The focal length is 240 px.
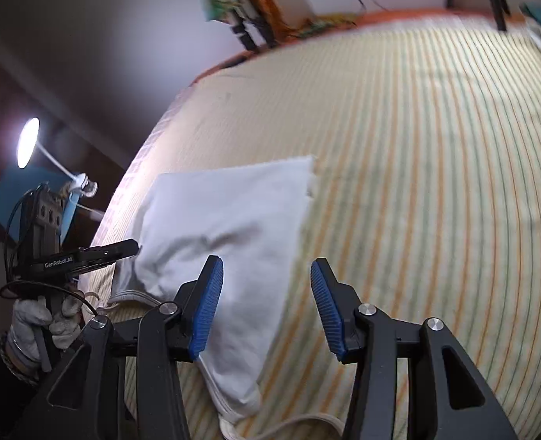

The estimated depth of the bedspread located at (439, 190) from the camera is 12.2 centimetres.
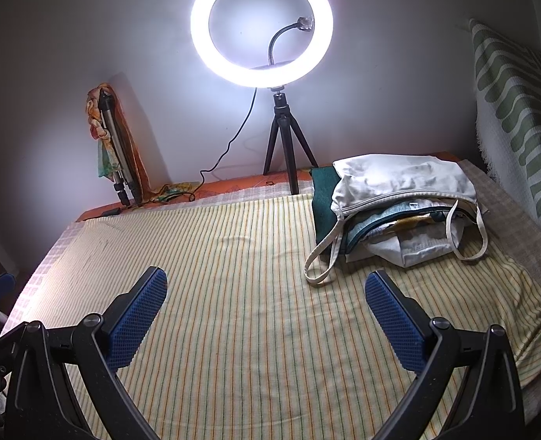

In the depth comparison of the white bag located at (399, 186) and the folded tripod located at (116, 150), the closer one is the white bag.
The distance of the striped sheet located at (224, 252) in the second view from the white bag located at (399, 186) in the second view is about 29.6 centimetres.
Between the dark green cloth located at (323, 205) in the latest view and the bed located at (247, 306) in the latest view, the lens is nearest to the bed.
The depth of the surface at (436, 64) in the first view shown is 15.5 centimetres.
